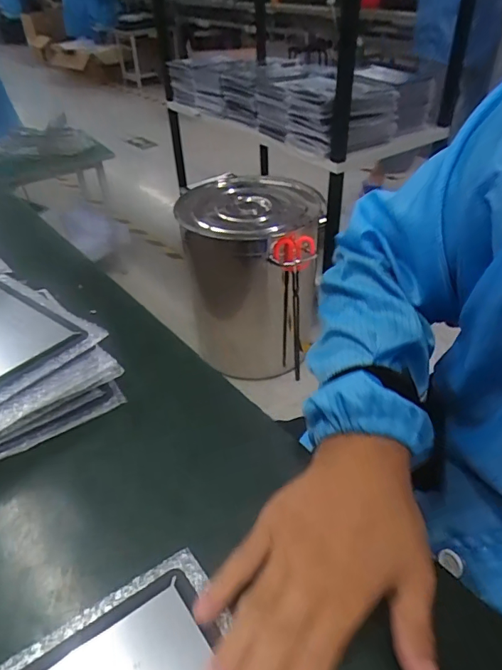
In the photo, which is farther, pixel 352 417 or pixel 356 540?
pixel 352 417

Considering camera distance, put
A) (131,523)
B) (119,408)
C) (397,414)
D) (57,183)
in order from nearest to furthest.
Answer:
(397,414)
(131,523)
(119,408)
(57,183)

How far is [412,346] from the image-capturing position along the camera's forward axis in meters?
0.361

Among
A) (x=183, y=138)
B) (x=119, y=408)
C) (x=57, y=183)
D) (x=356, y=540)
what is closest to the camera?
(x=356, y=540)

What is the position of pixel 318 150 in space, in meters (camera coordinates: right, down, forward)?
(0.199, -0.546, 1.419)

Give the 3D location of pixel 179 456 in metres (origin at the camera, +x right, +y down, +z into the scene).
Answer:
(-0.059, 0.101, 0.396)

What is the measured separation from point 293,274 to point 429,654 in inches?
43.55

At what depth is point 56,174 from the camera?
1905 millimetres

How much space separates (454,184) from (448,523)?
0.246 metres

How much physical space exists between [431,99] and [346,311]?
1.508 metres

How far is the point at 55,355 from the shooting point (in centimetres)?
41.7

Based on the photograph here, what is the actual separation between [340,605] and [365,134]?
1.408 meters

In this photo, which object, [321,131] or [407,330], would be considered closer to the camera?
[407,330]

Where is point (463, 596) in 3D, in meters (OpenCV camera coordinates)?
(0.137, 0.169, 0.309)

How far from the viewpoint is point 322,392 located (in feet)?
1.108

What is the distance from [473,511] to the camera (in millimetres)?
345

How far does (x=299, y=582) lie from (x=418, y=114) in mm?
1635

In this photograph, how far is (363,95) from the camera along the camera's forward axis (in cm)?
136.1

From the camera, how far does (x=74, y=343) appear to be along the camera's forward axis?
0.435 meters

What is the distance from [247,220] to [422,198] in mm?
1009

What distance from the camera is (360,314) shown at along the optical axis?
1.279ft

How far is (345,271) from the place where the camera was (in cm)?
42.3

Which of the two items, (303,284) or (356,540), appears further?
(303,284)
